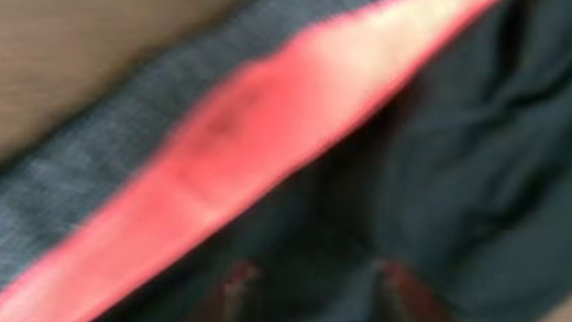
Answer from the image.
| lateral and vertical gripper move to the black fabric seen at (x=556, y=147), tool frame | right 5.2 inches and down 1.8 inches |
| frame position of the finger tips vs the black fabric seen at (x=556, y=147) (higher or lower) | lower |
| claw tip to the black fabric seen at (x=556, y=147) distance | 7.9 inches |
